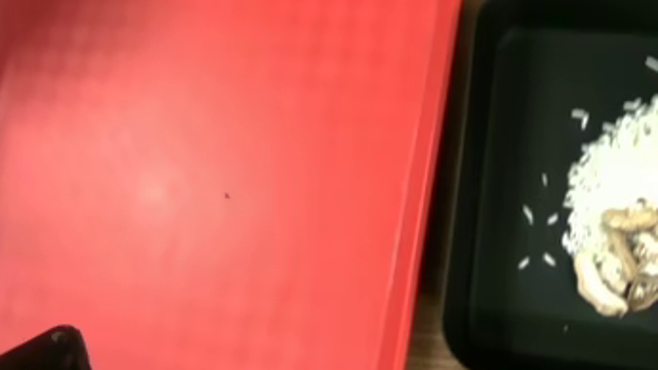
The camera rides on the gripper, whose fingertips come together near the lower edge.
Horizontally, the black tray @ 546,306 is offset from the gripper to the right.
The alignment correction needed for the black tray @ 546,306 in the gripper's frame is 8cm to the right and 13cm down.
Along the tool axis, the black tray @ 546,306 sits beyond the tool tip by 17cm.
